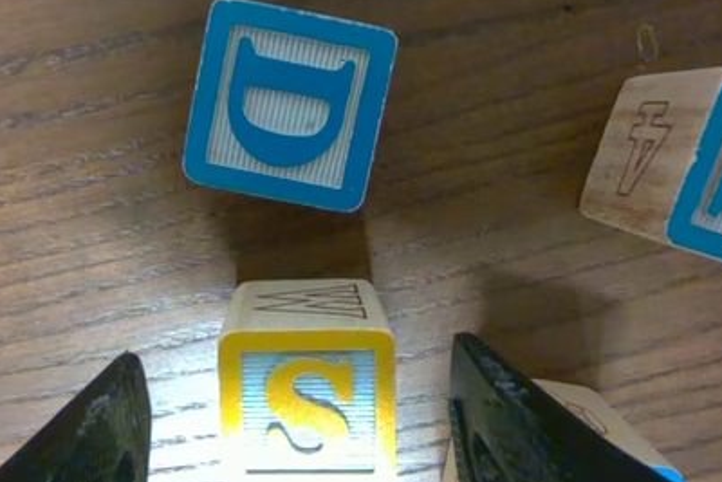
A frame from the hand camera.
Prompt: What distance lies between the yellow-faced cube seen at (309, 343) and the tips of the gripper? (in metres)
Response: about 0.010 m

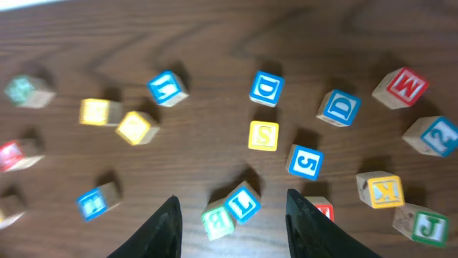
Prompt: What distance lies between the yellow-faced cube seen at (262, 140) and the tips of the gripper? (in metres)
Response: about 0.162 m

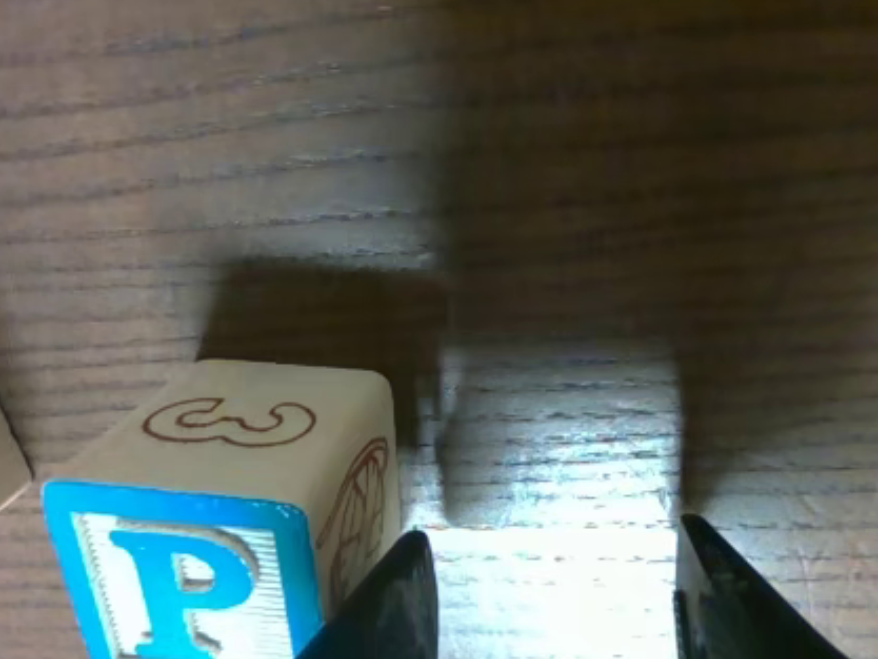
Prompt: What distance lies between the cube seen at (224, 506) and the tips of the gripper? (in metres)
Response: about 0.043 m

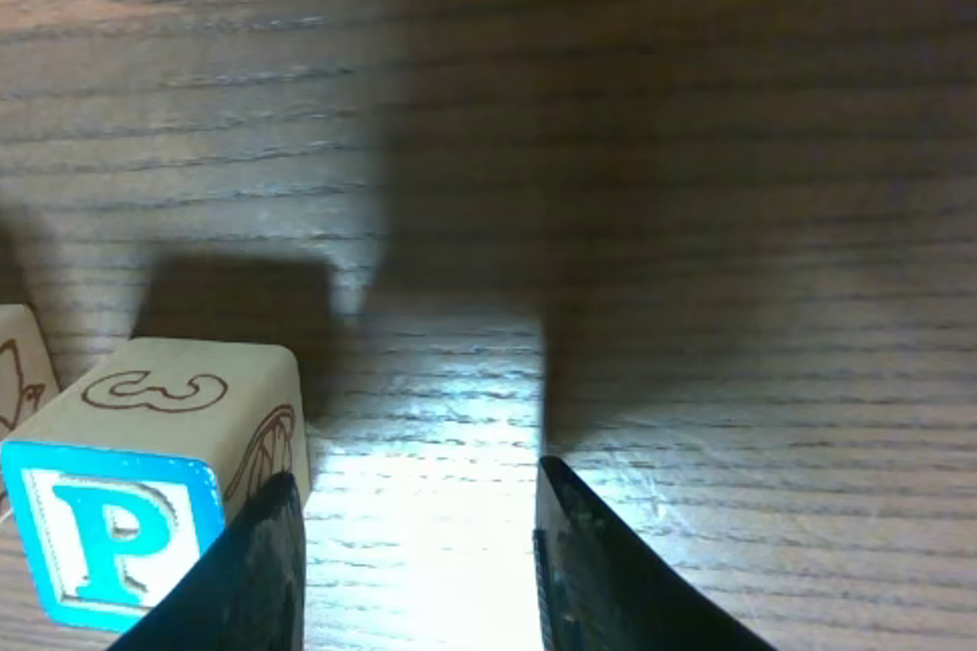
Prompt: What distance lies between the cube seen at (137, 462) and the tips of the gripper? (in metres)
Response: about 0.038 m

